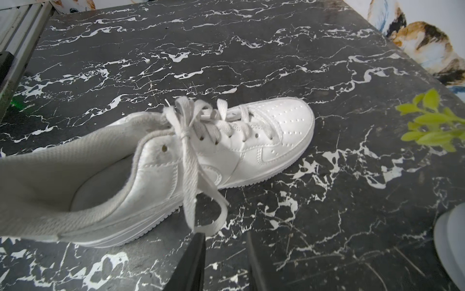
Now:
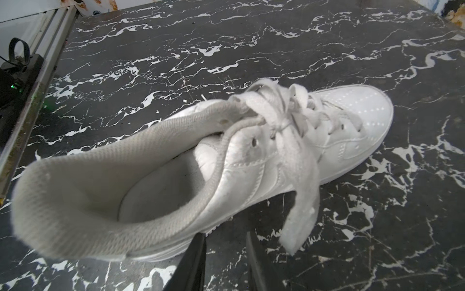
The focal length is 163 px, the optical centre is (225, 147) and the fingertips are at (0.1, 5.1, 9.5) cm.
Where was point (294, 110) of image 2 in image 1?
[210, 122]
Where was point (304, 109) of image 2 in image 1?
[220, 121]
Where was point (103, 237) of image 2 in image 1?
[36, 221]
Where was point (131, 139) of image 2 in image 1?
[75, 142]
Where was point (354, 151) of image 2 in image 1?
[272, 155]
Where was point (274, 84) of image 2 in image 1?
[187, 102]
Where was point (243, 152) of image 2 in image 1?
[153, 156]
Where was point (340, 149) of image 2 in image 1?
[258, 153]
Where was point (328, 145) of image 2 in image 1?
[244, 150]
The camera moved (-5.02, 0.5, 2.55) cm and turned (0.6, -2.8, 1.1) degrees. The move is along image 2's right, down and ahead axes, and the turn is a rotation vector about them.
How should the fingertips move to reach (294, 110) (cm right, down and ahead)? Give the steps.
Match in image 1: (210, 122)
Lens distortion: small
Corrected for the turn = (210, 122) rotated by (-0.6, 2.8, -1.1) degrees = (218, 124)
Disparity in x = 218 - 294 = -76 px
Pixels from centre = 218 - 225 = -7 px
Depth = (focal length * move right - pixels from centre * move ahead) / disparity = (163 * (-5.02) - (-7) * 2.55) / (-76) = (-818.26 - (-17.85)) / (-76) = -800.41 / (-76) = 10.5 cm
Right of the camera ≈ 4.4 cm
Down from the camera ≈ -2.2 cm
From the fingertips = (right, down, depth) - fingertips = (4.4, -2.2, 10.5) - (0.1, 5.1, 9.5) = (4.3, -7.3, 1.0) cm
Between the fingers? no
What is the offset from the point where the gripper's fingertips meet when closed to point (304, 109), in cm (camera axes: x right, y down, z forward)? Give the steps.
Match in image 1: (220, 121)
Lens distortion: small
Corrected for the turn = (220, 121) rotated by (-0.6, 2.8, -1.1) degrees = (227, 123)
Disparity in x = 227 - 304 = -77 px
Pixels from centre = 227 - 225 = 2 px
Depth = (focal length * move right - pixels from centre * move ahead) / disparity = (163 * (-5.02) - 2 * 2.55) / (-77) = (-818.26 - 5.1) / (-77) = -823.36 / (-77) = 10.7 cm
Right of the camera ≈ 5.2 cm
Down from the camera ≈ -2.3 cm
From the fingertips = (right, down, depth) - fingertips = (5.2, -2.3, 10.7) - (0.1, 5.1, 9.5) = (5.1, -7.4, 1.2) cm
Between the fingers? no
